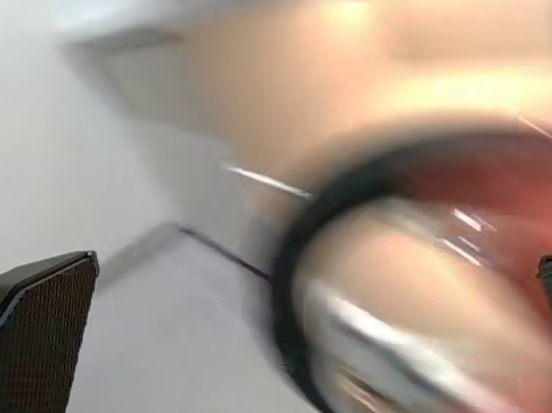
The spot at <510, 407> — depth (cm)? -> About 46.4 cm
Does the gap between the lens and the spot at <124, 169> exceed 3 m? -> No
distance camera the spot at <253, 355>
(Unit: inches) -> About 45.4 in
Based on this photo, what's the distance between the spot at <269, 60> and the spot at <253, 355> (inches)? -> About 27.6 in
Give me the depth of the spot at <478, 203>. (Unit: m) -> About 0.406 m
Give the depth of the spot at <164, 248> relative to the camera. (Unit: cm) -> About 172.8 cm
